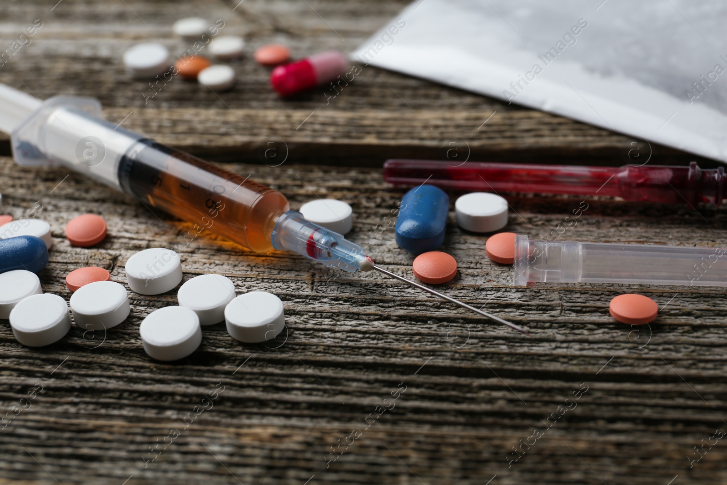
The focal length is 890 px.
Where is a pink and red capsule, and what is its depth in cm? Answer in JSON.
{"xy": [308, 72], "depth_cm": 20.8}
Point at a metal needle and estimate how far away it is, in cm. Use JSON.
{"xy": [450, 299], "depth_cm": 14.6}
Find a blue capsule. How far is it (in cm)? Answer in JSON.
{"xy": [422, 219], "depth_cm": 15.9}
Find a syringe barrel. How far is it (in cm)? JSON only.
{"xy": [148, 173], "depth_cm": 17.1}
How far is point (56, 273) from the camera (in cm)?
15.9
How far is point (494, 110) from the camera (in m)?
0.198
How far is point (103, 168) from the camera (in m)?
0.177
